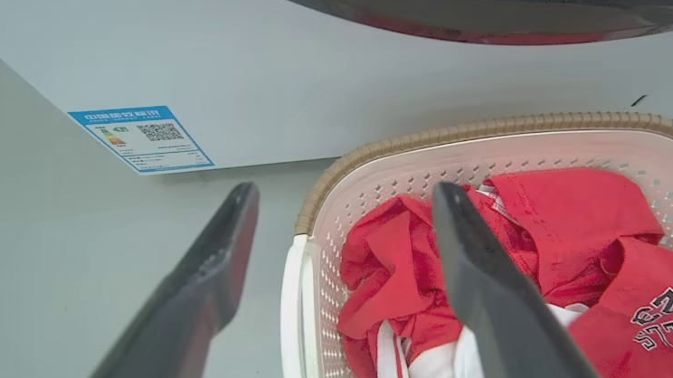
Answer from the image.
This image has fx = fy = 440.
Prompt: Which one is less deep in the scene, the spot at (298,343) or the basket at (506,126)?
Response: spot at (298,343)

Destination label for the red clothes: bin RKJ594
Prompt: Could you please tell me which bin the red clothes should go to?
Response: Bin RKJ594

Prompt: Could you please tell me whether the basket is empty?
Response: No, the basket has red and white fabric in it.

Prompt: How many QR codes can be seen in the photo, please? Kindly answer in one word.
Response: One

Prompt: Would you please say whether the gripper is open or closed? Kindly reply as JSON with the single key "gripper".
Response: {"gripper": "open"}

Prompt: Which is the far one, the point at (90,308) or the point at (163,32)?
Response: point at (90,308)

